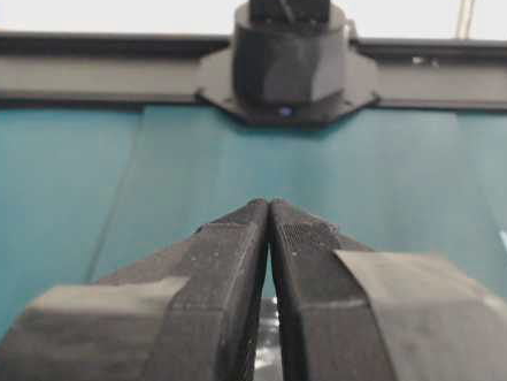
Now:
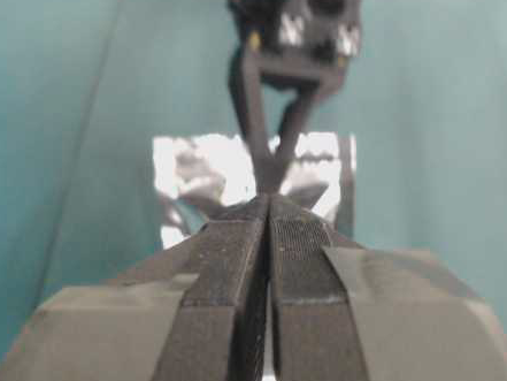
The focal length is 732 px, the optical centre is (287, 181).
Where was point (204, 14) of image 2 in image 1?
[210, 156]
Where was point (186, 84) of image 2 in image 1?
[193, 214]
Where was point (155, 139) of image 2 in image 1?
hidden
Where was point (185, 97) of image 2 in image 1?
[192, 225]
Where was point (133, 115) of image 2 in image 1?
[144, 241]
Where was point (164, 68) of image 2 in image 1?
[173, 201]
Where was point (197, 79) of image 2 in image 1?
[203, 211]
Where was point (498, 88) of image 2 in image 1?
[480, 218]
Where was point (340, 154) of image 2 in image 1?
hidden
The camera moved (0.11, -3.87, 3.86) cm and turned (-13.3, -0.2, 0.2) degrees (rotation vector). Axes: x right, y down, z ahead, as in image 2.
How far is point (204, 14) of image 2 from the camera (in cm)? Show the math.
In image 1: (210, 156)
Lens distortion: small
Corrected for the turn = (210, 156) rotated by (13.3, 0.2, -0.2) degrees = (209, -18)
Shift in y = -18 - 14 = -32 px
Pixels from centre = -18 - 181 = -199 px
Depth = (focal length × move down - pixels from centre × move ahead) / shift = (732 × (-3.87) - (-199) × 3.86) / (-32) = (-2832.84 - (-768.14)) / (-32) = -2064.7 / (-32) = 64.5 cm
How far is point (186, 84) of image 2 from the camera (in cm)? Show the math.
In image 1: (193, 214)
Lens distortion: small
Corrected for the turn = (193, 214) rotated by (13.3, 0.2, -0.2) degrees = (194, 43)
Shift in y = 43 - 84 = -41 px
Pixels from centre = 43 - 181 = -138 px
Depth = (focal length × move down - pixels from centre × move ahead) / shift = (732 × (-3.87) - (-138) × 3.86) / (-41) = (-2832.84 - (-532.68)) / (-41) = -2300.16 / (-41) = 56.1 cm
